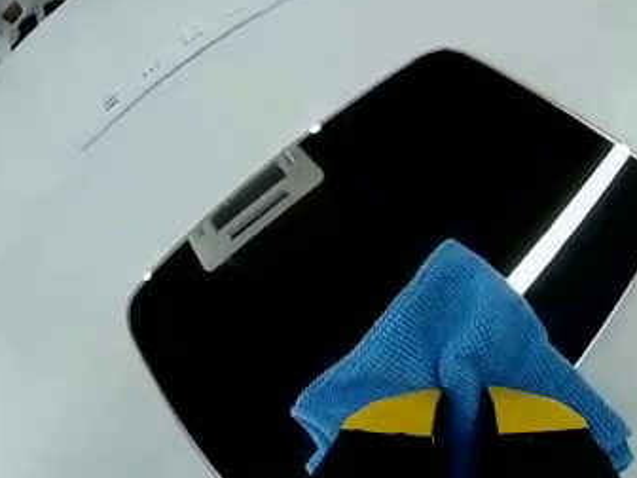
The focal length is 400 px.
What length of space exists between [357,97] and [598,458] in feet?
0.64

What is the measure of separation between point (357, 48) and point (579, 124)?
14.4 cm

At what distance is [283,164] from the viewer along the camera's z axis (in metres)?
0.20

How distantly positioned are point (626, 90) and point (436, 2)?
0.15m

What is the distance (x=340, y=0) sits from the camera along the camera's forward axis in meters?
0.27

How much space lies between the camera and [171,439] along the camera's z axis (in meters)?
0.16

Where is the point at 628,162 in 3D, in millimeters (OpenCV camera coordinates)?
(143, -36, 145)

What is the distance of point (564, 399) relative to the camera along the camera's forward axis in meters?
0.10

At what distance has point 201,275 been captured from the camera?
0.596 feet

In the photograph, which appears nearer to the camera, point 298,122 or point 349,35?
point 298,122

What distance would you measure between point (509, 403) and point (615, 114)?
0.569 feet

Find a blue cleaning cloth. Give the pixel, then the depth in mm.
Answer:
(461, 329), 111 mm

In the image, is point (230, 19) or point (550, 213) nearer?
point (550, 213)

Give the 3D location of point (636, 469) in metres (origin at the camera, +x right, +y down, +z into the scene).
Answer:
(0.109, 0.093, 0.097)

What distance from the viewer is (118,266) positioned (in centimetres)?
20.9

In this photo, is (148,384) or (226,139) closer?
(148,384)

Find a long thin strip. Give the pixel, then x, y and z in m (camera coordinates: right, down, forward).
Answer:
[222,27], at (-0.091, -0.167, 0.295)

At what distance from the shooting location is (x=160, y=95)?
10.67 inches

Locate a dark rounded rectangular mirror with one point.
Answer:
(393,224)

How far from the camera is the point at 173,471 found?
0.15 metres
